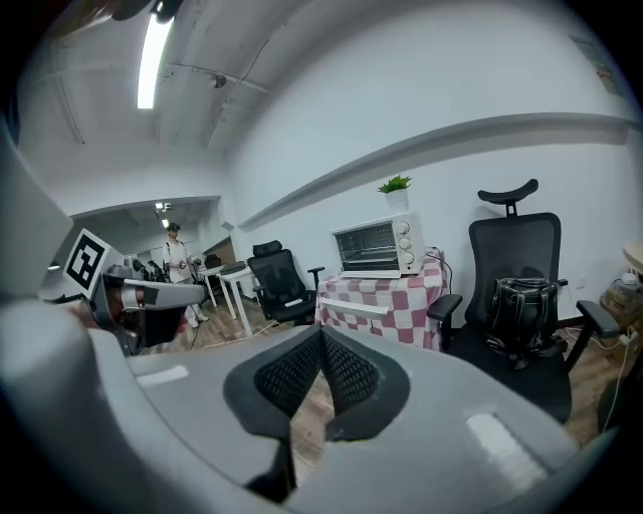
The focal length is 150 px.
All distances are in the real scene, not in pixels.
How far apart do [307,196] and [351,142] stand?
0.72m

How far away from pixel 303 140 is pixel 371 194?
2.762 feet

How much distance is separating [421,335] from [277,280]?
1.40 m

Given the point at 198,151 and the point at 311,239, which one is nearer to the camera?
the point at 311,239

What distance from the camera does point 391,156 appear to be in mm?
961

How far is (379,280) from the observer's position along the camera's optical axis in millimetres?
659

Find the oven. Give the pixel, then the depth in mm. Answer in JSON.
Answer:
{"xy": [377, 248], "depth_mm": 910}

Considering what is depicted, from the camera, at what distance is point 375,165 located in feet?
3.47

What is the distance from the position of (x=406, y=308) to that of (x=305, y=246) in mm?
1322

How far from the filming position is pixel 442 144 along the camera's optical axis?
71.8 centimetres

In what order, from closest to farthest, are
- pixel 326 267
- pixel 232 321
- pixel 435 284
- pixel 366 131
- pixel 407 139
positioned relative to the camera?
pixel 435 284
pixel 407 139
pixel 366 131
pixel 326 267
pixel 232 321

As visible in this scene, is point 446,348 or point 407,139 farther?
point 407,139

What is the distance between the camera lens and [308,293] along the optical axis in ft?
4.85

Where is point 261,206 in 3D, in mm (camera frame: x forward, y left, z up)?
(1912, 796, 638)

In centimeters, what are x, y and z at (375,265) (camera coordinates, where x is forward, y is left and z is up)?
(71.9, -26.6, -5.8)

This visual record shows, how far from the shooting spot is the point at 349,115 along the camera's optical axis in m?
0.93

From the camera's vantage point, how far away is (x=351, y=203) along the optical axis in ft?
4.15

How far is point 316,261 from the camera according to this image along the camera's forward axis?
5.483 feet
